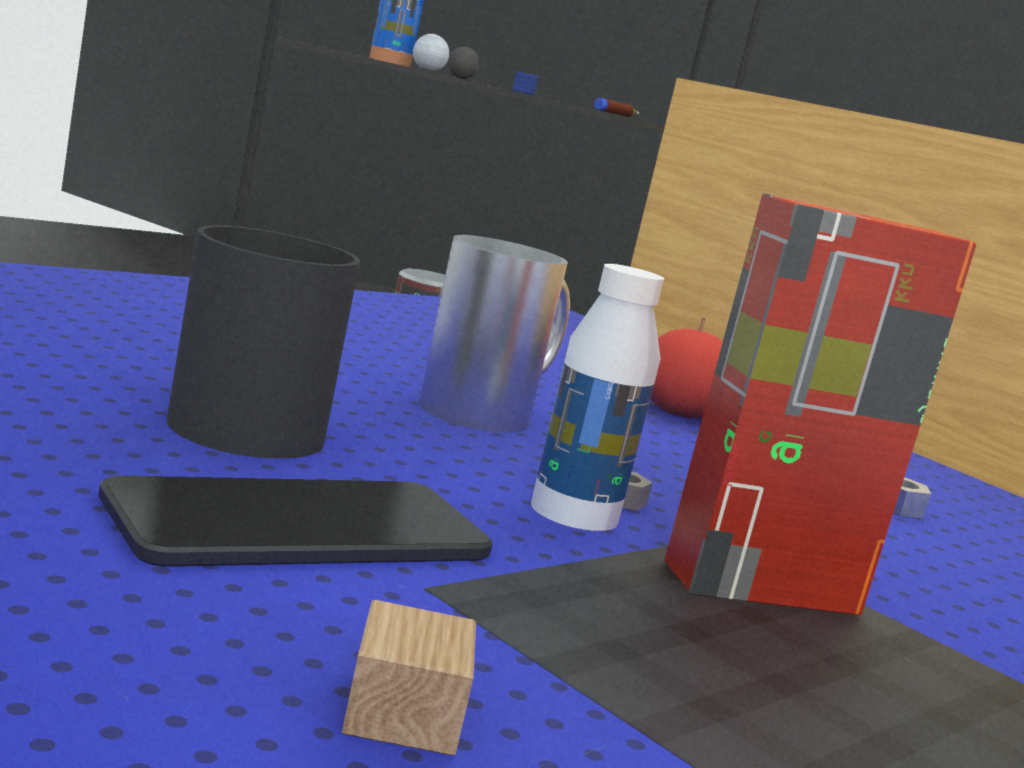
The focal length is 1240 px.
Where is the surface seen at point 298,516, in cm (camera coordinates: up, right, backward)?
(-5.6, -9.1, -52.8)

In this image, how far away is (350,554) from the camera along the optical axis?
20.09 inches

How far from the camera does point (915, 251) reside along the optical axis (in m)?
0.540

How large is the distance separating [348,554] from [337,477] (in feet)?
0.350

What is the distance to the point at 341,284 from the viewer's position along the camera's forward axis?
61.4cm

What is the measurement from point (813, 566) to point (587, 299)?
3.592m

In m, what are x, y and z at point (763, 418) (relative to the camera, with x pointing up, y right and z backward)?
(-0.015, 0.110, -0.546)

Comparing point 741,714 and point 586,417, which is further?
point 586,417

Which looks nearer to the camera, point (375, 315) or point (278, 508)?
point (278, 508)

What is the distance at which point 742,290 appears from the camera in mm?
561

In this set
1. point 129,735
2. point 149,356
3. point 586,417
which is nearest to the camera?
point 129,735

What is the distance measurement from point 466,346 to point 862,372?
0.265m

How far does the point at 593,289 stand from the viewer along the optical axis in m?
4.129

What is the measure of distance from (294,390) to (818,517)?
0.257 m

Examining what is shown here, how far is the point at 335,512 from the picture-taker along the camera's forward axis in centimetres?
54.2

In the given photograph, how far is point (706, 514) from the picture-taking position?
0.560m

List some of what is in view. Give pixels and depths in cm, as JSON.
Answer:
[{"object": "bottle", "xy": [601, 404], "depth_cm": 60.4}, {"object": "mug", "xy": [261, 342], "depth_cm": 59.9}]

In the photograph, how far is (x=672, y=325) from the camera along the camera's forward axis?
1283mm
